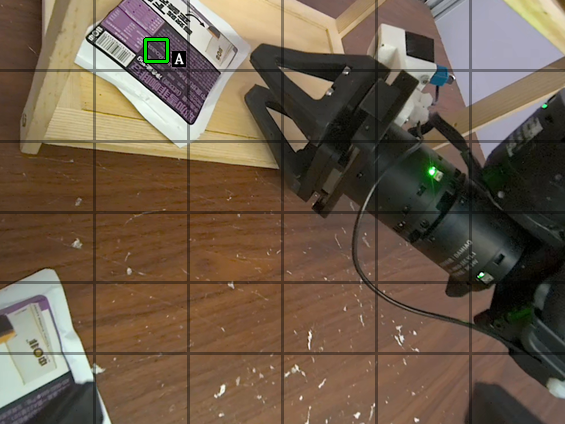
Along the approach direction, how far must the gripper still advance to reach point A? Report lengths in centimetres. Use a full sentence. To be level with point A, the gripper must still advance 19.8 centimetres.
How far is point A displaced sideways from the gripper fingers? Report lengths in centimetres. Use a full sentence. The side-to-side move that centers the gripper on point A is 7.8 centimetres to the left.
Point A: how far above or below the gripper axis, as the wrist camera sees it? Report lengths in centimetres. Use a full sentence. In the gripper frame, the vertical correction needed to align with point A is 3.6 centimetres up.
